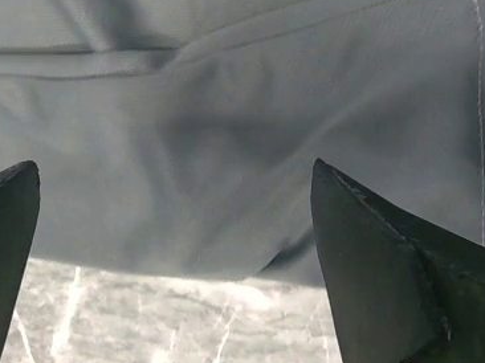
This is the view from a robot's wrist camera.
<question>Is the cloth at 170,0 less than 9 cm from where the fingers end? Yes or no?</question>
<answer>yes</answer>
